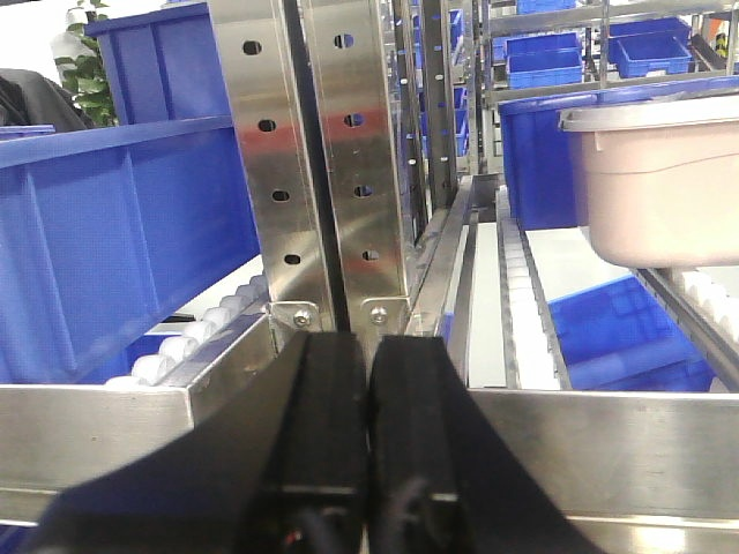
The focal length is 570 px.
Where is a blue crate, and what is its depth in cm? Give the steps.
Location: (124, 219)
Edge pixels: (108, 128), (132, 341)
Size in the image = √((132 - 108)² + (341 - 128)²) = 214 px
True size ≈ 16.9 cm
Depth = focal length · true size / size in the image = 570 · 16.9 / 214 = 45.0 cm
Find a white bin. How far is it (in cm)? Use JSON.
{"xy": [655, 162], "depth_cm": 48.7}
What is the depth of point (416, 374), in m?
0.10
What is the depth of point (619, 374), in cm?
103.6
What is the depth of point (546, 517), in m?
0.06
